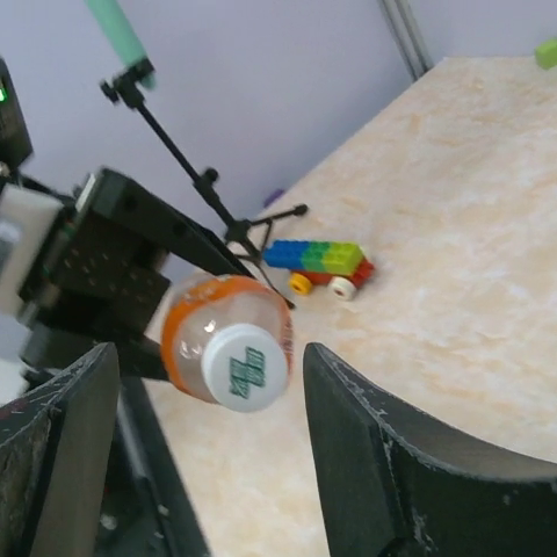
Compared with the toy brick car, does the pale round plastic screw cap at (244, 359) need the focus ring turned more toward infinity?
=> No.
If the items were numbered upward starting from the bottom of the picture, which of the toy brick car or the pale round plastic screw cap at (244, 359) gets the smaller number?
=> The pale round plastic screw cap.
